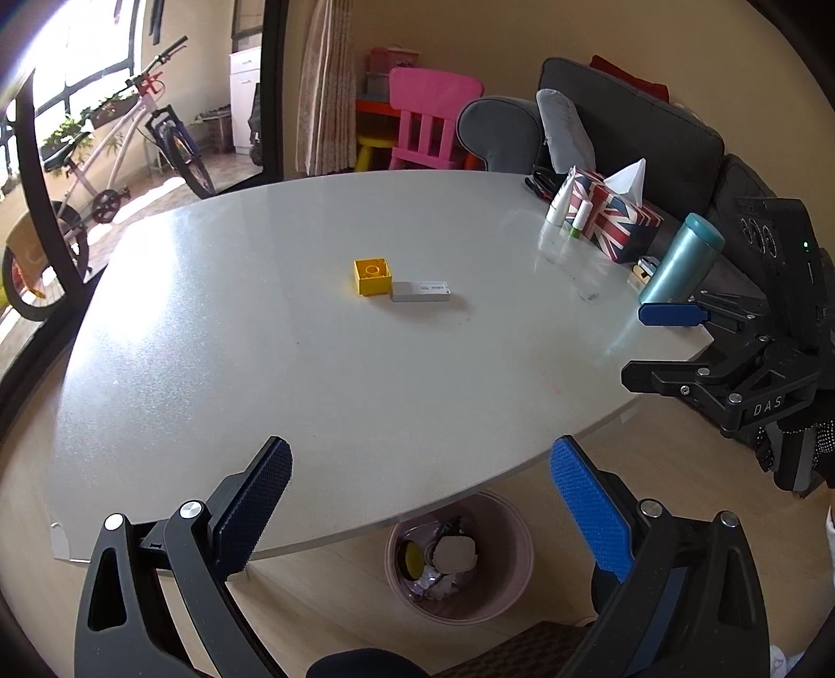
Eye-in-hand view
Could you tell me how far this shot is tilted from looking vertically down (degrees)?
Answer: 42 deg.
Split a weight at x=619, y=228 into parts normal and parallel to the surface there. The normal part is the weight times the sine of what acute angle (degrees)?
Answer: 2 deg.
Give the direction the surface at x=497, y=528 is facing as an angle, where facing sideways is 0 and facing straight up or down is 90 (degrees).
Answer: 2 deg.
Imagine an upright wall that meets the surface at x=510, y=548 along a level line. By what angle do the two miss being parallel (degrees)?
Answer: 4 deg.
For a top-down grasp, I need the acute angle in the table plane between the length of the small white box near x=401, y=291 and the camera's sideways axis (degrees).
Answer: 6 deg.
